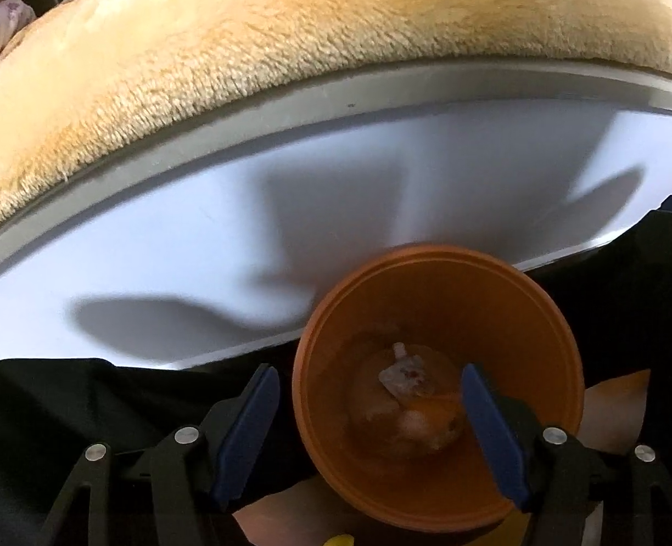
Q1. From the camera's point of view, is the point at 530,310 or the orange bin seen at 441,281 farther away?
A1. the orange bin seen at 441,281

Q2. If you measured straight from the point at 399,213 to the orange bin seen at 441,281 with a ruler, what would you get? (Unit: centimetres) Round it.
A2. roughly 10 centimetres

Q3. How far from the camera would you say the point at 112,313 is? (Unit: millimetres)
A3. roughly 263 millimetres

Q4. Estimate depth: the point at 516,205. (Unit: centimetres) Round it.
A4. roughly 28 centimetres

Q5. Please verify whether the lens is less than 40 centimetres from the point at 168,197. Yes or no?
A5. yes

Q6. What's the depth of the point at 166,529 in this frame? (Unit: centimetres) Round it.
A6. roughly 4 centimetres

